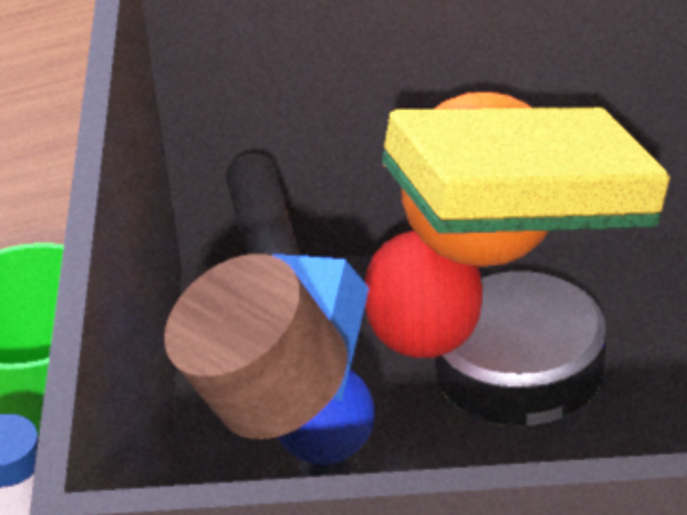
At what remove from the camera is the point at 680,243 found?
1.09 meters

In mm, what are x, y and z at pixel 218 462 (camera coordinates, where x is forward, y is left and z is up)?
(983, 61, -100)

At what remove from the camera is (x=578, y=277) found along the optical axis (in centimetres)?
107.3

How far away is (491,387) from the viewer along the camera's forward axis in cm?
97.0

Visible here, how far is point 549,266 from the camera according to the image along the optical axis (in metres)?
1.08

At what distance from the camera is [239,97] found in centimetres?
103.1

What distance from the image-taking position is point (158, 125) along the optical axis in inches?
40.50

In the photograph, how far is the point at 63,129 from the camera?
121.2cm

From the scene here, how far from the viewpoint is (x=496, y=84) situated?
1029 millimetres

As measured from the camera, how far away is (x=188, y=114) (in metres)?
1.04
